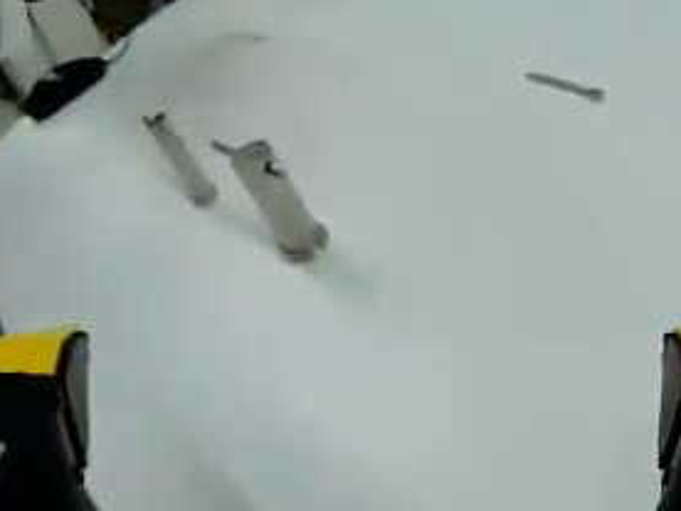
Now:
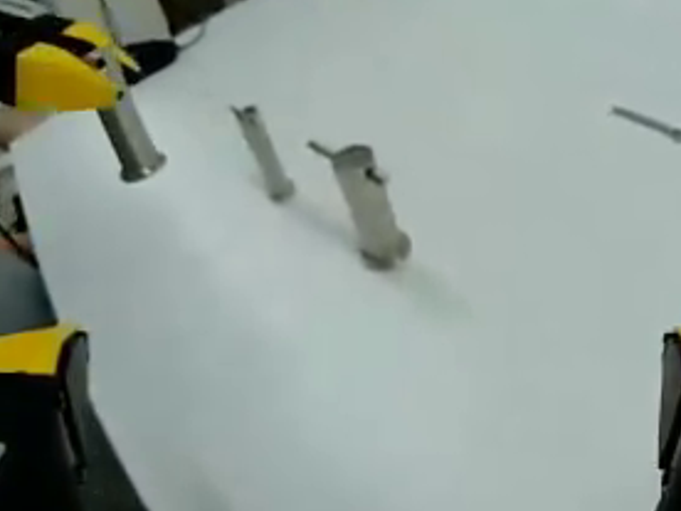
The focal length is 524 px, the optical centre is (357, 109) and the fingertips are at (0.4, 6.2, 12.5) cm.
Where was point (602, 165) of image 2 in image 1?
[518, 135]
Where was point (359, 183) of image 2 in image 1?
[261, 178]
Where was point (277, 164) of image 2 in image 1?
[197, 168]
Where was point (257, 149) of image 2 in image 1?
[173, 155]
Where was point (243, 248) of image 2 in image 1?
[173, 254]
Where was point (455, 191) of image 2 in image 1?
[369, 175]
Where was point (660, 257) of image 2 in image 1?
[585, 226]
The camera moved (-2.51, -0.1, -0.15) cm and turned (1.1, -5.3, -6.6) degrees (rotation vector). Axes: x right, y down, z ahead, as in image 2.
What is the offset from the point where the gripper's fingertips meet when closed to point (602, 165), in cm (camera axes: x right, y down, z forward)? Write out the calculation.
Same point in image 1: (518, 135)
Lens distortion: too large to triangulate
Depth: about 27.0 cm
Right of the camera: about 13.7 cm
Down from the camera: about 3.2 cm
From the fingertips = (right, down, depth) - fingertips = (13.7, 3.2, 27.0) - (0.4, 6.2, 12.5) = (13.3, -3.0, 14.5) cm
If I closed now, would that point be between the fingertips? no
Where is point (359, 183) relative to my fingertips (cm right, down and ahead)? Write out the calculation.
Same point in image 1: (261, 178)
Lens distortion: small
Corrected for the turn = (261, 178) rotated by (-1.1, 5.3, 6.6) degrees = (302, 179)
Parallax in x = 302 - 359 = -57 px
Pixels from centre = 302 - 357 = -55 px
Depth = (focal length * move right - pixels from centre * move ahead) / parallax = (524 * (-2.51) - (-55) * (-0.15)) / (-57) = (-1315.24 - 8.25) / (-57) = -1323.49 / (-57) = 23.2 cm
Right of the camera = (x - centre x) * depth / focal length = (359 - 357) * 23.2 / 524 = 0.1 cm
Down from the camera = (y - centre y) * depth / focal length = (183 - 109) * 23.2 / 524 = 3.3 cm
From the fingertips = (right, down, depth) - fingertips = (0.1, 3.3, 23.2) - (0.4, 6.2, 12.5) = (-0.3, -2.9, 10.7) cm
If I closed now, would that point be between the fingertips? no
